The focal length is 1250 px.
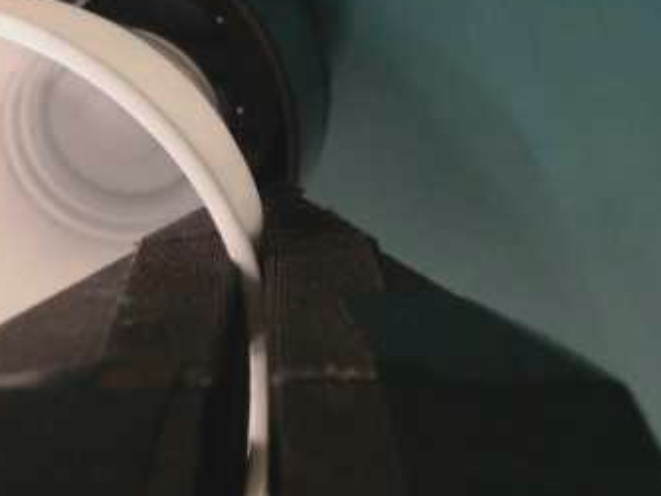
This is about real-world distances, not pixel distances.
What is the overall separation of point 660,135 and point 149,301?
0.579ft

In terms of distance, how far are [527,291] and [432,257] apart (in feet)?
0.068

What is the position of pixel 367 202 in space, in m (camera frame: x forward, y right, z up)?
(0.253, 0.007, 0.009)

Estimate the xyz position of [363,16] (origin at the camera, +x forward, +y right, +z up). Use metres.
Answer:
(0.242, 0.006, 0.045)

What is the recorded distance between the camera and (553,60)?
0.789 feet

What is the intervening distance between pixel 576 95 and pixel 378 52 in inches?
1.56

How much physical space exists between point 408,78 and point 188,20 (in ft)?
0.149

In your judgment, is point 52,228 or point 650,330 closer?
point 52,228

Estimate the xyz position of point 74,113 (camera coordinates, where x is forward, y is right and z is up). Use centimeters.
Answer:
(17.3, -3.6, 1.9)

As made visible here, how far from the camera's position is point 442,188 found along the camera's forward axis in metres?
0.251

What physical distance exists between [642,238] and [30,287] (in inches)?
5.18

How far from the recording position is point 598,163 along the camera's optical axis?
0.246m

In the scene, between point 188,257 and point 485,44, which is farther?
point 485,44

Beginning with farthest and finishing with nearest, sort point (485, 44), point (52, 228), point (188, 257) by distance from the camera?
point (485, 44) → point (52, 228) → point (188, 257)

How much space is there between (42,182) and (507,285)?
0.114 m

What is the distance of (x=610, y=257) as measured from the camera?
251mm

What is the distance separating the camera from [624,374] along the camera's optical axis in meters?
0.259

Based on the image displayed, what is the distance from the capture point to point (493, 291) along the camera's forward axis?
0.256m

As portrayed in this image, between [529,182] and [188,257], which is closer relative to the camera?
[188,257]

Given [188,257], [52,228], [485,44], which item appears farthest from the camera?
[485,44]

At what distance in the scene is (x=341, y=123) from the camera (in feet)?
0.816

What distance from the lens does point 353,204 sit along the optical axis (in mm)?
254

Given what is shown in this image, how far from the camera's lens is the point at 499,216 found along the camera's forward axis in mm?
251
